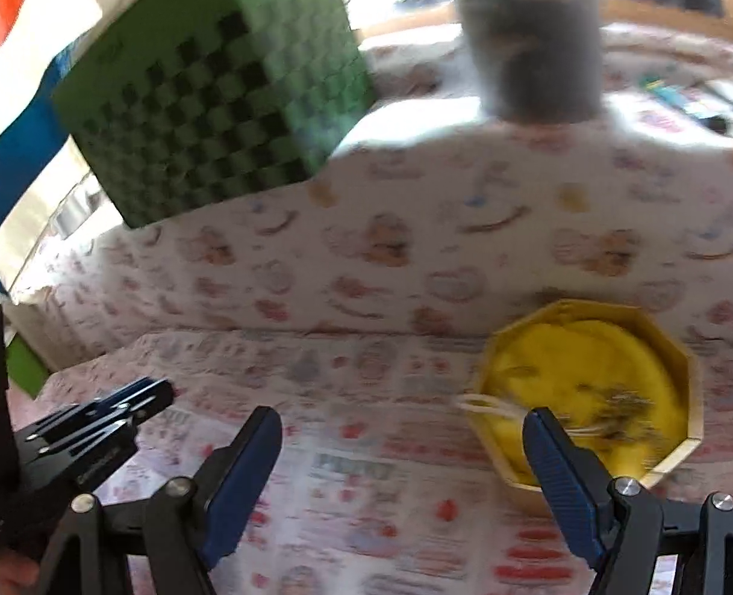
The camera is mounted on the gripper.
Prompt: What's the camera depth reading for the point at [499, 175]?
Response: 16.6 centimeters

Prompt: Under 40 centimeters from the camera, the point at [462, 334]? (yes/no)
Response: Yes

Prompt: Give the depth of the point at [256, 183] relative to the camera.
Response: 18.4 centimeters

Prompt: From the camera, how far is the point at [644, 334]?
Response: 17.0 centimeters

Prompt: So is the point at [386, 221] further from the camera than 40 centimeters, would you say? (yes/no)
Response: No

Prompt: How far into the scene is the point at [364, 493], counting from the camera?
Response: 19.3 centimeters

